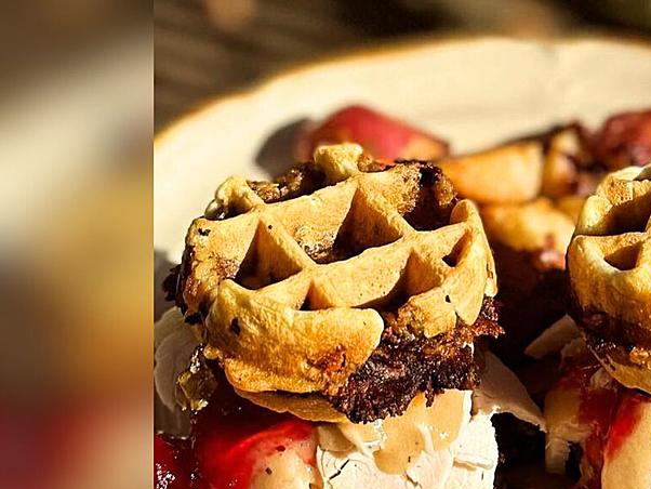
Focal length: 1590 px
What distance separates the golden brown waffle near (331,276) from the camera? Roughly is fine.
32cm
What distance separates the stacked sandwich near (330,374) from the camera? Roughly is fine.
32cm
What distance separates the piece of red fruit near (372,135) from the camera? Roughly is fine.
48cm
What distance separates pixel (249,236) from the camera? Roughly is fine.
34cm
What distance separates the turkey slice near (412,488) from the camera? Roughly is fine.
35cm
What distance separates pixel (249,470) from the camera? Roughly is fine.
35cm
